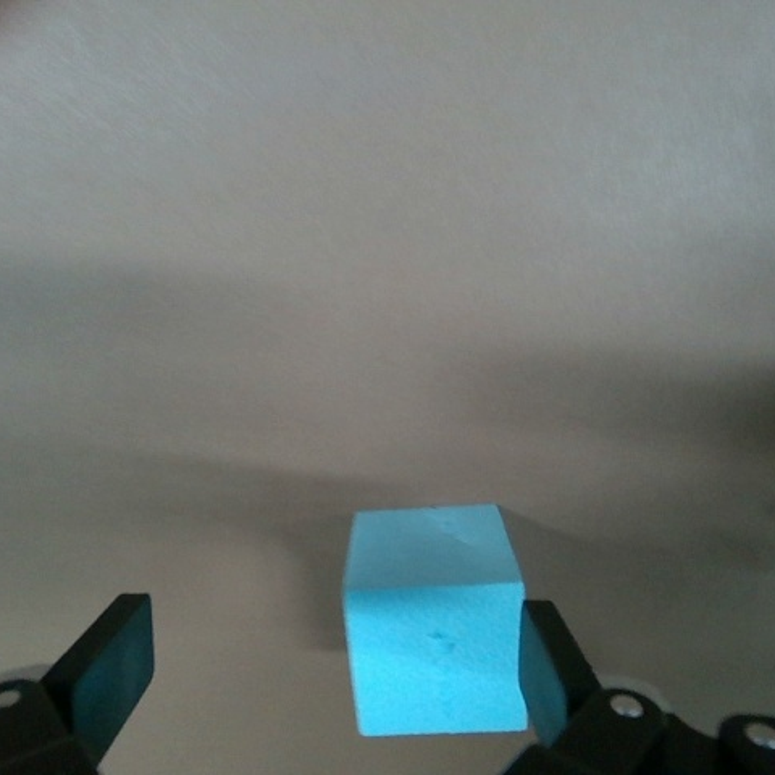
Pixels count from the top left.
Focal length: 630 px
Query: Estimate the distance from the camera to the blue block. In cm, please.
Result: 20.1 centimeters
